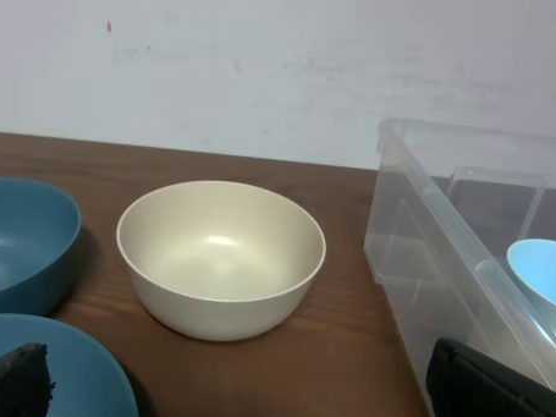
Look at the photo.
how far is the hand from the cream bowl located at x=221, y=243 at the finger tips
Answer in millimeters. Number only.

295

